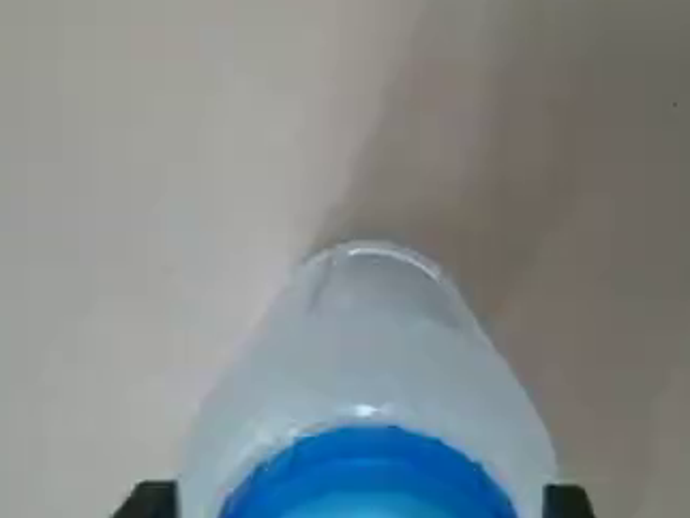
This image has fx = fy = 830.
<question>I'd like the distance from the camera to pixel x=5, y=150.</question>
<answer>38.2 cm</answer>
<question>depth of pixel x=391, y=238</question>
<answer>37.6 cm</answer>
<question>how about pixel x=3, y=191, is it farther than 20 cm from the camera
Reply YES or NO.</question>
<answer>YES</answer>
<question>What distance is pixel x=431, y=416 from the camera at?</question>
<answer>15.0 cm</answer>
